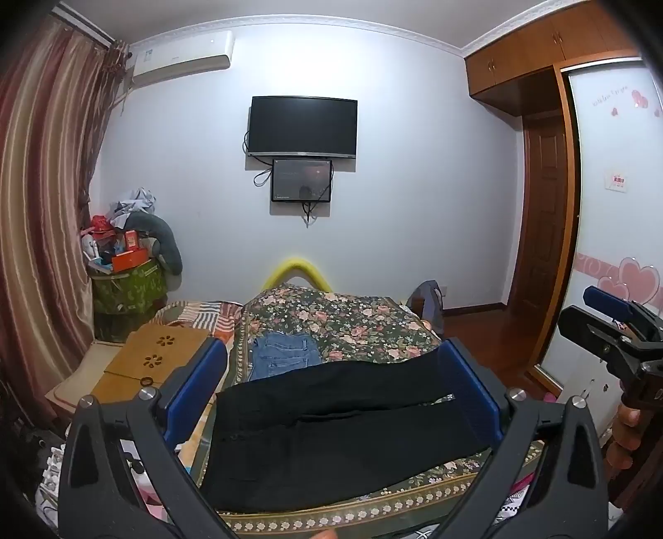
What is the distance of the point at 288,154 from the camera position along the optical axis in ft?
5.04

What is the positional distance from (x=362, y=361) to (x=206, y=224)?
1.48 metres

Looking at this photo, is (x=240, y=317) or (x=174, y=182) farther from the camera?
(x=174, y=182)

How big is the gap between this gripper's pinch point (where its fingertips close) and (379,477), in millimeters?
345

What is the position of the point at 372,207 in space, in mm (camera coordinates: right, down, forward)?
(288, -435, 1795)

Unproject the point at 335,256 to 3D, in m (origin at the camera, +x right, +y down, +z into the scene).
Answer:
(0.022, -0.089, 1.849)

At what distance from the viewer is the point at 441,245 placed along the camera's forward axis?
77.79 inches

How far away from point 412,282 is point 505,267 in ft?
3.73

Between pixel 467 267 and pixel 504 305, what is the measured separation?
2.503ft

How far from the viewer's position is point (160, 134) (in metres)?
1.37

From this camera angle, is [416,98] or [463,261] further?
[463,261]

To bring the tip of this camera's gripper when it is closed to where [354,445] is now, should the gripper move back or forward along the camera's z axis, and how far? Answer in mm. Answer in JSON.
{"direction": "forward", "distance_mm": 237}

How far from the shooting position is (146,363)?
25.29 inches

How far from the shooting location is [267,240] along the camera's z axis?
173.4 centimetres

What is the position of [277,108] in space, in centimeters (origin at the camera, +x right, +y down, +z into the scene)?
(-36.3, -105.9, 143.4)

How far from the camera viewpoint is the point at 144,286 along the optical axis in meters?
1.29

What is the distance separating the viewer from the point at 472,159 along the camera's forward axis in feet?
5.92

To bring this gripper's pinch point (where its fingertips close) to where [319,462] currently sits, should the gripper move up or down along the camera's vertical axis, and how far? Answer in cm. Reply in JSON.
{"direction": "down", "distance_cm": 28.1}

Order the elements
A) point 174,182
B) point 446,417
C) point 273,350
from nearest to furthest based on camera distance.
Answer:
point 446,417 → point 273,350 → point 174,182

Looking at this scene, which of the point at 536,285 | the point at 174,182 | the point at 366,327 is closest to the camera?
the point at 366,327

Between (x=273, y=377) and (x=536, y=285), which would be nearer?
(x=273, y=377)

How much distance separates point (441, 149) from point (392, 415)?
1.94 meters

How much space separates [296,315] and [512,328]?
2064 mm

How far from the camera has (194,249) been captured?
5.404 ft

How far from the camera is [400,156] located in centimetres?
171.5

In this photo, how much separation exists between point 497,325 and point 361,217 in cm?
159.8

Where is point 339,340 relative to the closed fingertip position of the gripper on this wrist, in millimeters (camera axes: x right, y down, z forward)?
(26, 205, 693)
